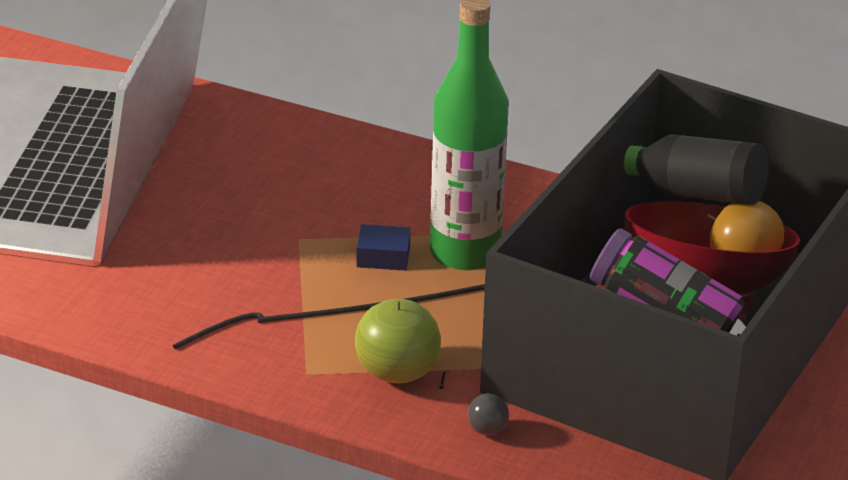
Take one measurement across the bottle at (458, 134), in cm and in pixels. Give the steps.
True size: about 7.4 cm
Edge pixels: (433, 133), (506, 136)
Size in the image = sqrt((506 - 433)^2 + (136 - 133)^2) = 73 px
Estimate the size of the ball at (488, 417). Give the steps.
True size: about 3.9 cm
Edge pixels: (488, 394), (488, 435)
Size in the image = 435 - 394 = 41 px
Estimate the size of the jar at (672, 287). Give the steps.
True size: about 13.8 cm
Edge pixels: (601, 252), (736, 319)
Size in the image = sqrt((736 - 601)^2 + (319 - 252)^2) = 151 px
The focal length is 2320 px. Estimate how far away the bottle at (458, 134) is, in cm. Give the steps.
Distance from the camera = focal length * true size / size in the image = 2320 * 7.4 / 73 = 235.2 cm
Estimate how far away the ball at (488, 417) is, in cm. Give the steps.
Distance from the camera = focal length * true size / size in the image = 2320 * 3.9 / 41 = 220.7 cm
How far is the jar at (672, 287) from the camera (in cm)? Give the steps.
Distance from the camera = focal length * true size / size in the image = 2320 * 13.8 / 151 = 212.0 cm
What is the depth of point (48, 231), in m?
2.450
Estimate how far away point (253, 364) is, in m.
2.298
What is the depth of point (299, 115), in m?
2.662
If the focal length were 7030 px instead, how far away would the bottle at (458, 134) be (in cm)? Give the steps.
Distance from the camera = focal length * true size / size in the image = 7030 * 7.4 / 73 = 712.6 cm
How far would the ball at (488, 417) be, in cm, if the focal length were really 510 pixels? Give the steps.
Distance from the camera = focal length * true size / size in the image = 510 * 3.9 / 41 = 48.5 cm
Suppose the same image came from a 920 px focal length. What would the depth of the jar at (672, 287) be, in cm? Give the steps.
Distance from the camera = focal length * true size / size in the image = 920 * 13.8 / 151 = 84.1 cm
